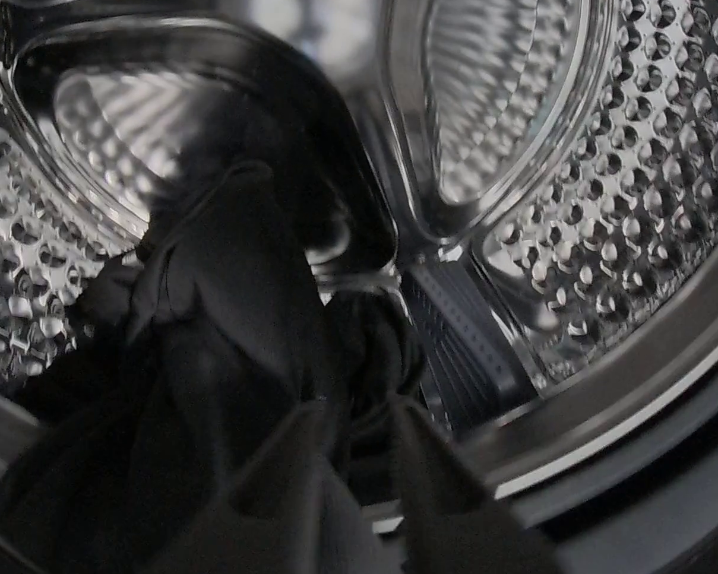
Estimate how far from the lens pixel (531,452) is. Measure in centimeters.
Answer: 11.1 centimeters, roughly.
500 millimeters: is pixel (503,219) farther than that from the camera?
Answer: No.
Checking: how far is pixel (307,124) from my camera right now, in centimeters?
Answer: Estimated at 19.6 centimeters.
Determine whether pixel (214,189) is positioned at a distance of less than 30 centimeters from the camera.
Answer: Yes.
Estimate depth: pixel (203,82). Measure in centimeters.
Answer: Somewhere near 16.4 centimeters.
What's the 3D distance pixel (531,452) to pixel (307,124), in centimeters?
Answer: It's about 22.8 centimeters.
